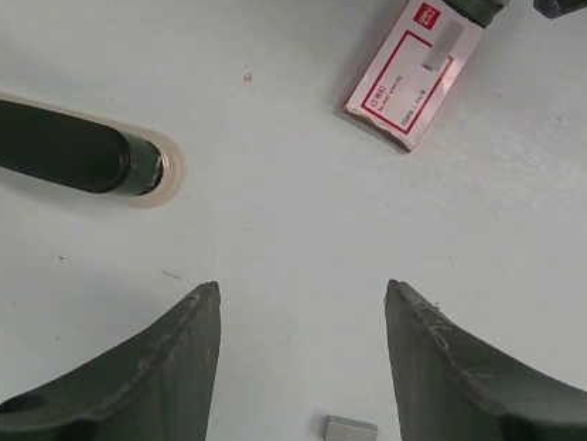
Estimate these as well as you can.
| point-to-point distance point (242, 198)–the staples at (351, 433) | 0.132 meters |
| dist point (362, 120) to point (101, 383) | 0.206 meters |
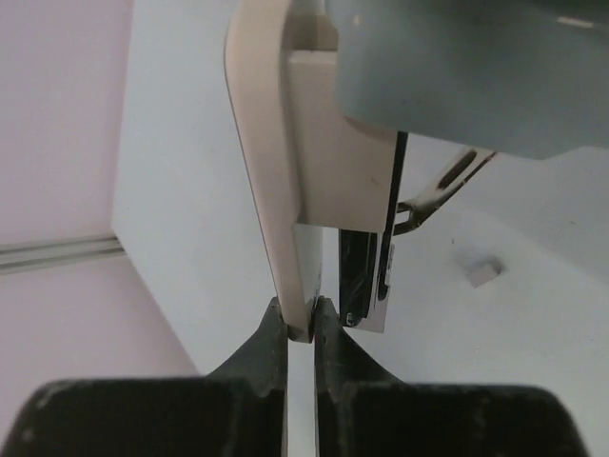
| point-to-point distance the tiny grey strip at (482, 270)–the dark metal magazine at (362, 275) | 0.108 meters |
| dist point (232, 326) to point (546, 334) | 0.274 meters |
